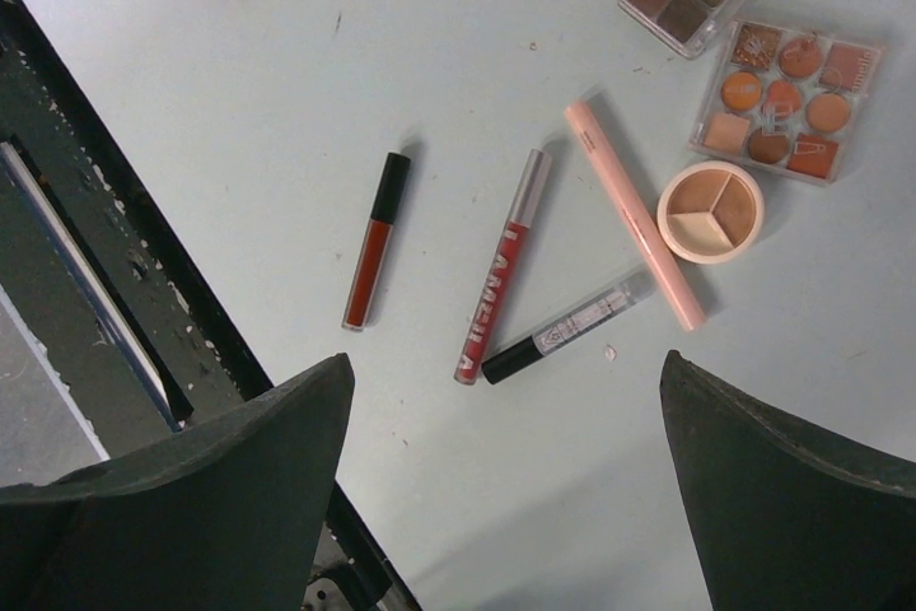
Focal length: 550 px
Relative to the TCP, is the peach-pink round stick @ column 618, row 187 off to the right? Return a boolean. true
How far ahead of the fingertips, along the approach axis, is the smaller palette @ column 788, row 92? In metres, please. 0.162 metres
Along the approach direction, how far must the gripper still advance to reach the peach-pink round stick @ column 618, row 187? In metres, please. 0.139 metres
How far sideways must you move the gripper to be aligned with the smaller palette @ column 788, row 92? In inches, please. 5.3 inches right
